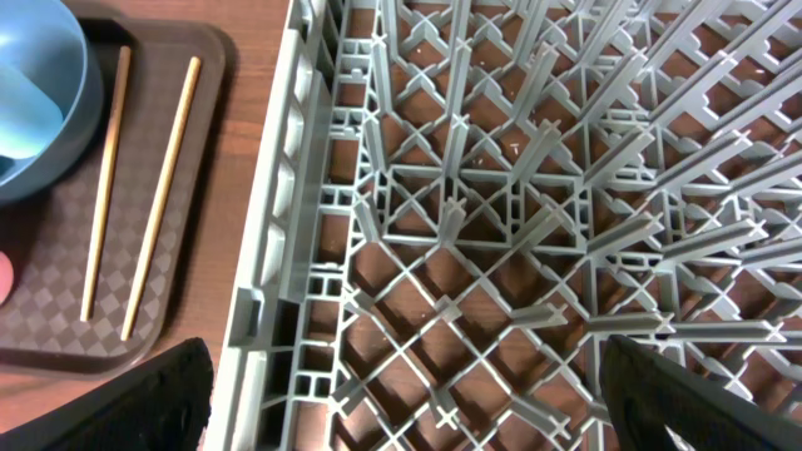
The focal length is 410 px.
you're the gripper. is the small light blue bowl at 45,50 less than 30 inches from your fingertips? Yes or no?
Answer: yes
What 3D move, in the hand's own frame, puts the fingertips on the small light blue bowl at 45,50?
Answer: left 12.2 inches; up 2.5 inches; forward 12.2 inches
